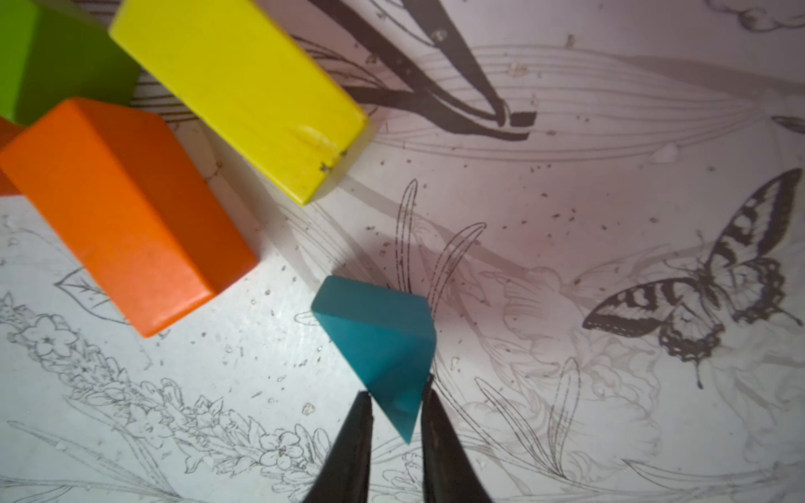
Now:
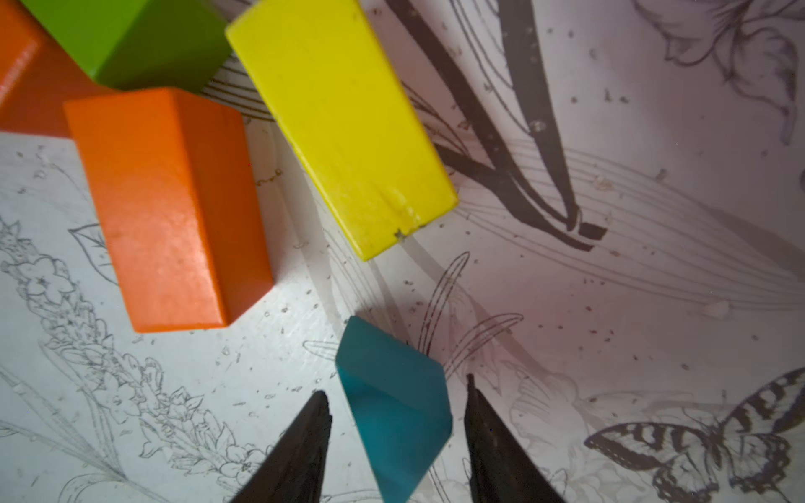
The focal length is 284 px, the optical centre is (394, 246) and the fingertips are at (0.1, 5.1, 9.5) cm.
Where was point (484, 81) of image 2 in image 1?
[376, 10]
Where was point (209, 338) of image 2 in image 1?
[210, 342]
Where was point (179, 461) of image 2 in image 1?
[221, 466]
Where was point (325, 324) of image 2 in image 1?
[308, 293]
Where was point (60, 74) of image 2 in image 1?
out of view
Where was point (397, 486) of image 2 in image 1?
[405, 414]
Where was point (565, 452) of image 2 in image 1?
[568, 341]
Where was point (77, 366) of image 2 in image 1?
[104, 408]
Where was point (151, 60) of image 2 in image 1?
[62, 89]
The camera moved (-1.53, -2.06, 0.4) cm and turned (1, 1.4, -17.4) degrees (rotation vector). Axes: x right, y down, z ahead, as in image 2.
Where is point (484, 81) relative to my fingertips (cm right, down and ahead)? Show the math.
Match in image 1: (376, 10)
Lens distortion: small
With the camera's turn undone = (376, 10) rotated by (-1, -1.4, 17.4) degrees = (439, 23)
Shift in y = 23 - 81 = -58 px
Pixels from centre = 23 - 246 = -223 px
Depth = (focal length * move down - pixels from centre * move ahead) / shift = (284 * (-2.06) - (-223) * 0.4) / (-58) = (-585.04 - (-89.2)) / (-58) = -495.84 / (-58) = 8.5 cm
Right of the camera ~ 2.7 cm
Down from the camera ~ -4.6 cm
Offset = (right, down, depth) - fingertips = (2.7, -4.6, 8.5) - (0.1, 5.1, 9.5) = (2.6, -9.7, -1.0) cm
If I closed now, would that point be between the fingertips? no
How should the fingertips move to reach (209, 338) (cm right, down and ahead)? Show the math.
Match in image 1: (210, 342)
Lens distortion: small
With the camera's turn undone = (210, 342) rotated by (-1, -1.4, 17.4) degrees = (178, 287)
Shift in y = 287 - 338 = -51 px
Pixels from centre = 287 - 246 = 41 px
Depth = (focal length * move down - pixels from centre * move ahead) / shift = (284 * (-2.06) - 41 * 0.4) / (-51) = (-585.04 - 16.4) / (-51) = -601.44 / (-51) = 11.8 cm
Right of the camera ~ -7.7 cm
Down from the camera ~ 3.6 cm
Offset = (right, down, depth) - fingertips = (-7.7, 3.6, 11.8) - (0.1, 5.1, 9.5) = (-7.8, -1.5, 2.3) cm
If I closed now, would that point be between the fingertips? no
